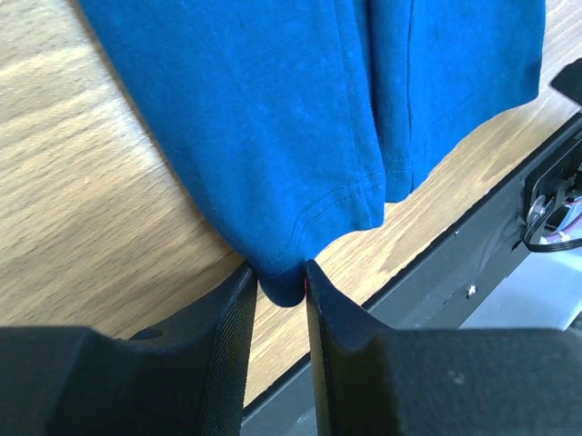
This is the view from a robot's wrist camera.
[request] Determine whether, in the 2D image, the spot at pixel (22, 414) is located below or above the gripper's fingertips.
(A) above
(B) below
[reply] B
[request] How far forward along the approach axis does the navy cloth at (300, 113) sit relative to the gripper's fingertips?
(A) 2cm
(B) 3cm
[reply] B
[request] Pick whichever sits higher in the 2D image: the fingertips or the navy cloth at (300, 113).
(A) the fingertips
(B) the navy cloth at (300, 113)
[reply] B
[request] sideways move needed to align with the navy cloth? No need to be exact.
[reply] 1cm right
